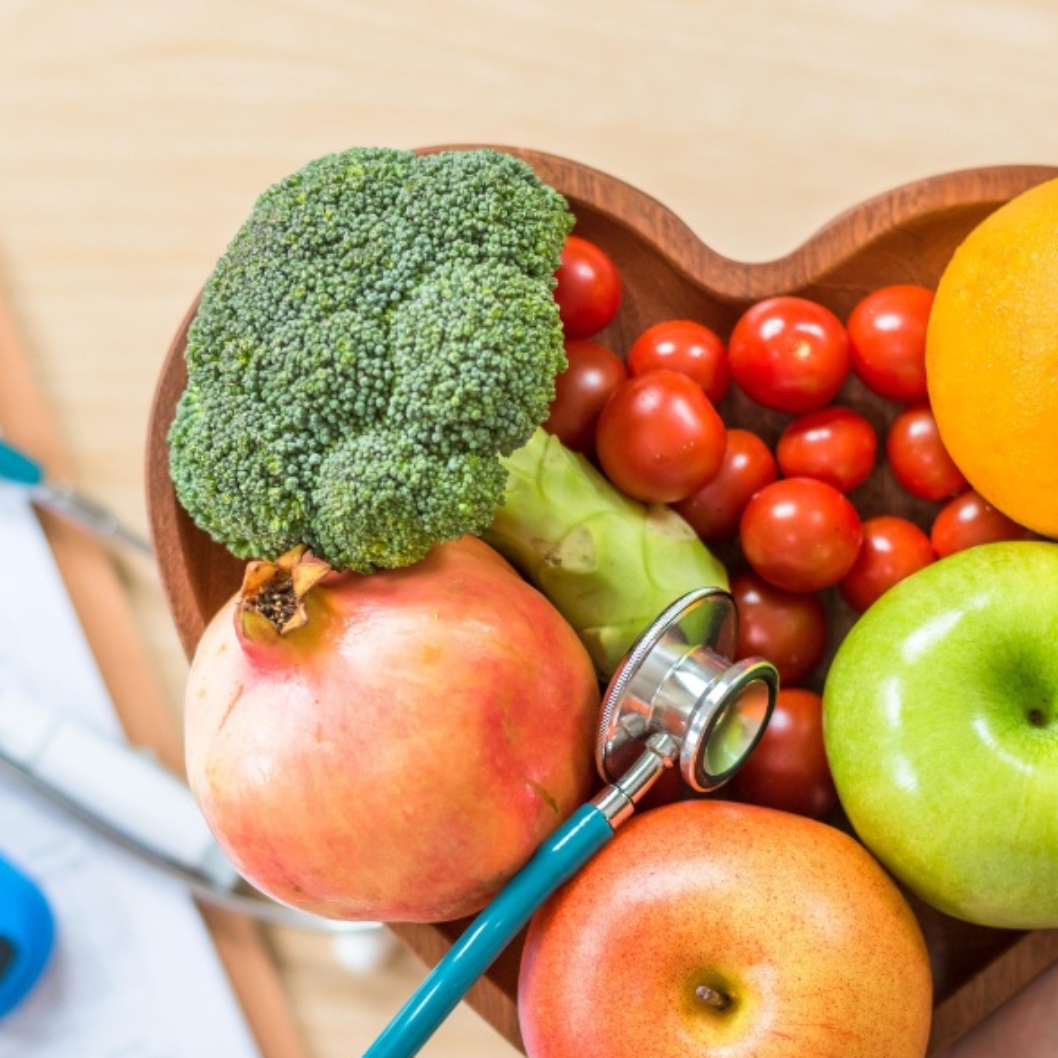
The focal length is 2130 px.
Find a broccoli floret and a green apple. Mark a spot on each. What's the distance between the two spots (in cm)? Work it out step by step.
Broccoli floret: at (373, 357), depth ≈ 41.1 cm
Green apple: at (1028, 735), depth ≈ 41.8 cm
Difference across the image ≈ 14.8 cm
Depth difference = 41.8 − 41.1 = 0.7 cm
Distance = √(difference across the image² + depth difference²) = √(14.8² + 0.7²) = 14.8 cm
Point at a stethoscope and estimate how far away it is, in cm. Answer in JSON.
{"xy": [632, 754], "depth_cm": 43.2}
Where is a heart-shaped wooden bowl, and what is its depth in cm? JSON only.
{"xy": [837, 270], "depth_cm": 45.9}
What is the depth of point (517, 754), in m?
0.416
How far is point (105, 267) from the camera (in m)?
0.541
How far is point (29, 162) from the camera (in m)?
0.540
